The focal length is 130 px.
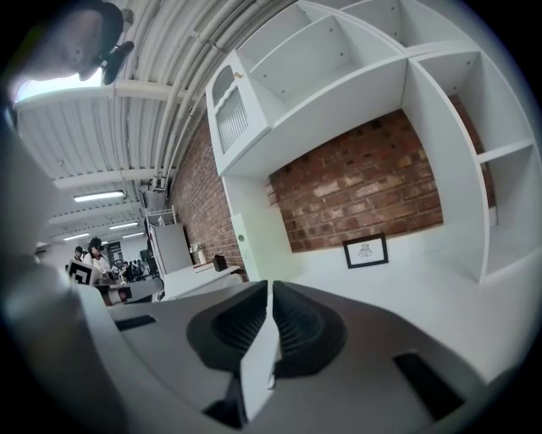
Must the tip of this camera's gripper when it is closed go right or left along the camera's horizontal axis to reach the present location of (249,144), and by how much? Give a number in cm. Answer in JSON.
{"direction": "left", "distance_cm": 6.8}

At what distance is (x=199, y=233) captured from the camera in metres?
1.598

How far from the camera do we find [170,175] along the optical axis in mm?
2514

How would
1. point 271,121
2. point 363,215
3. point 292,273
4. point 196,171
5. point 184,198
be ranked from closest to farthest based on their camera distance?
point 271,121
point 363,215
point 292,273
point 196,171
point 184,198

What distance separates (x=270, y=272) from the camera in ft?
1.537

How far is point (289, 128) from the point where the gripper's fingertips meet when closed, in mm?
388

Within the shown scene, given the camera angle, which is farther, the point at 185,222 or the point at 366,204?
the point at 185,222

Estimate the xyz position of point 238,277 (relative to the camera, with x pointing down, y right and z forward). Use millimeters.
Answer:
(324, -185, 623)

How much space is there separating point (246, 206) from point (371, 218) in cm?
53.4

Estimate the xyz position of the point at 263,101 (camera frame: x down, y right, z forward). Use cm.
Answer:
(-37.9, -3.2, 33.7)

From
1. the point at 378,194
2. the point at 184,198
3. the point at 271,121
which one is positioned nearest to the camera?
the point at 271,121

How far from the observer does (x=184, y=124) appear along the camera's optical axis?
4.104ft

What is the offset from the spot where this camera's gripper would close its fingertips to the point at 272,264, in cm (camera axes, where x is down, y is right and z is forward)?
(13.6, 0.2, 38.0)

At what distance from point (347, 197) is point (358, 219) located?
10.5 cm

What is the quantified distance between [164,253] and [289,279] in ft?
6.948

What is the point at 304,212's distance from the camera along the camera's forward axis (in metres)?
0.637

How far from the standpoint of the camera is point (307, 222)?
63.2 cm

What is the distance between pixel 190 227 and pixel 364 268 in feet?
7.333

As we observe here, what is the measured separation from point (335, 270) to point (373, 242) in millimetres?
181

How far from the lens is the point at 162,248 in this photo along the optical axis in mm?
1604

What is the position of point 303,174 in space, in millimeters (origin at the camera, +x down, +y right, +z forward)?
(-208, 149, 607)

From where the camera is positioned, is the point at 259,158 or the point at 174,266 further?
the point at 174,266

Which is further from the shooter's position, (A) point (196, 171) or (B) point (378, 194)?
(A) point (196, 171)

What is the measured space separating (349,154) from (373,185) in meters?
0.162

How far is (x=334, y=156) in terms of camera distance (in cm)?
50.3

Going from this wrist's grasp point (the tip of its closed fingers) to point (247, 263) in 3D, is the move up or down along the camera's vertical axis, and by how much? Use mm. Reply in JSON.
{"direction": "down", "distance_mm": 119}

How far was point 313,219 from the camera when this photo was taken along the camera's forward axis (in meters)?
0.610
